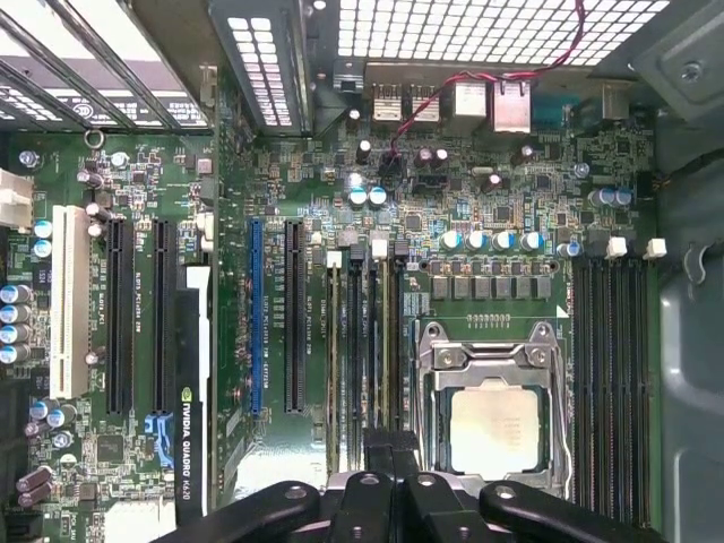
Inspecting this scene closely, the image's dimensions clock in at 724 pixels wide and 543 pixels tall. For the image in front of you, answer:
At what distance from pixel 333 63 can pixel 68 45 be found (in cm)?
9.5

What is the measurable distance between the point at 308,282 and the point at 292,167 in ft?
0.186

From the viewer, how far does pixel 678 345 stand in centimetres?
22.5

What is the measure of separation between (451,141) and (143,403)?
0.197 m

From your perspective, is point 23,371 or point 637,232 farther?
point 637,232

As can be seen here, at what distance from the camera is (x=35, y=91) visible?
171 millimetres

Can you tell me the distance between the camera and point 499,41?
0.563ft

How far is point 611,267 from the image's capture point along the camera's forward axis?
22.5cm

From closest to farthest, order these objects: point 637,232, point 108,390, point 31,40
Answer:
point 31,40, point 108,390, point 637,232

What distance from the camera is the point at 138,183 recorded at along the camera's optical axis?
21.4 centimetres

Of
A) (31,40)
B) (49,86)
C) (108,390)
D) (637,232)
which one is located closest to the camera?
(31,40)

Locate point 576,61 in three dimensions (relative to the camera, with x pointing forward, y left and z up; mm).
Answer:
(188, -91, 92)

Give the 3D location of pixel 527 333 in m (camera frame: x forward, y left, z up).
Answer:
(0.225, -0.084, -0.028)

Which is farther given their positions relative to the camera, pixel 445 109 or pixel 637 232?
pixel 637 232

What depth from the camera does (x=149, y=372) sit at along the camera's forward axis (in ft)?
0.695

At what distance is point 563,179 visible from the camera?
22.9 cm

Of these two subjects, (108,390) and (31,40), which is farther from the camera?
(108,390)

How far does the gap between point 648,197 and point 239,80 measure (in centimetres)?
20.9

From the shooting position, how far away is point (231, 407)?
16.3 cm

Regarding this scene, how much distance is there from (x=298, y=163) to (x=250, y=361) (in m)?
0.097

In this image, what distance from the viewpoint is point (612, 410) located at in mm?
226

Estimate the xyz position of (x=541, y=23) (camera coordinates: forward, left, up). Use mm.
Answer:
(160, -65, 92)

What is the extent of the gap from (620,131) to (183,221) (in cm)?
22.7
